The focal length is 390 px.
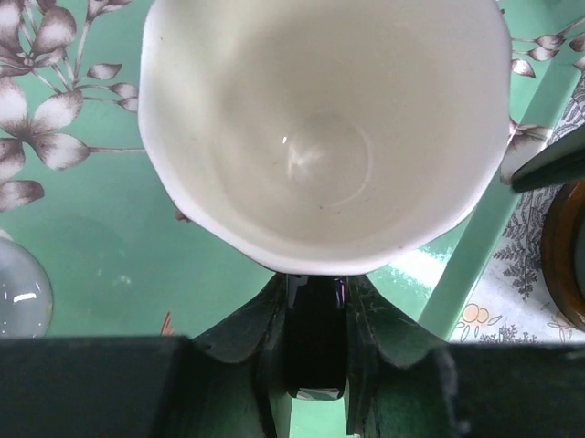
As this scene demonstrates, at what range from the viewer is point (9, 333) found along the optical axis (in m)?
0.188

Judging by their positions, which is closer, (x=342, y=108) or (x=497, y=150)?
(x=497, y=150)

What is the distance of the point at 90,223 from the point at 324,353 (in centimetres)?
14.0

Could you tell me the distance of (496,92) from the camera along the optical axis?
0.280 ft

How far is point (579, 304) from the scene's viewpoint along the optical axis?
207mm

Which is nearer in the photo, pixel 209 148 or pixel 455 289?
pixel 209 148

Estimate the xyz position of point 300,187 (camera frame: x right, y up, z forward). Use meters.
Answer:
(0.003, 0.012, 0.157)

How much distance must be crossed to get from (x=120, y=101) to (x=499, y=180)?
19.9 centimetres

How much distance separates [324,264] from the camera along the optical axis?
82 millimetres

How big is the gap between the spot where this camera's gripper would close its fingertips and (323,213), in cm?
2.3

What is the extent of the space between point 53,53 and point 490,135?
198 mm

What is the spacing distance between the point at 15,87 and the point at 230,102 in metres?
0.131

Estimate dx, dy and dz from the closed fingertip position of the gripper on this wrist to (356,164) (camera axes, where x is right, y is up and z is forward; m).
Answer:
(0.014, 0.042, 0.010)

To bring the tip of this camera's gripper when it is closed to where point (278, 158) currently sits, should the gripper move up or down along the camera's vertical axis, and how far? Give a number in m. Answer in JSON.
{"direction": "up", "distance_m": 0.044}

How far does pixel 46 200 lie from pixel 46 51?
6.9 centimetres

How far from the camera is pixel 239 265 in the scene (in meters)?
0.197

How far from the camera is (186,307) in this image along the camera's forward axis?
7.68 inches

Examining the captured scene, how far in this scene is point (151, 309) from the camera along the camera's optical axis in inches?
7.63

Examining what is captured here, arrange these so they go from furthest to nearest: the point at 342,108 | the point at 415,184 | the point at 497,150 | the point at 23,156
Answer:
the point at 23,156 > the point at 342,108 > the point at 415,184 > the point at 497,150

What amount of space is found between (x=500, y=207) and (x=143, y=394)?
0.213m

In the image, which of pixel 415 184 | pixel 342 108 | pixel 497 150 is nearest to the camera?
pixel 497 150

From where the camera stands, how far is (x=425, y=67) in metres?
0.107

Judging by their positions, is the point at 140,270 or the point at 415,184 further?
the point at 140,270

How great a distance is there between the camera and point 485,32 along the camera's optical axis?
86 mm

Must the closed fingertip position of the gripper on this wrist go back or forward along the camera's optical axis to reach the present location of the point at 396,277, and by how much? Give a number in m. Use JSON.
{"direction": "forward", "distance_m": 0.058}

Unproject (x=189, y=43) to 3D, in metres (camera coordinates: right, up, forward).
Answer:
(-0.025, 0.044, 0.101)

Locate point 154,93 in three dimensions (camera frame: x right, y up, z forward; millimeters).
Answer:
(-31, 28, 91)
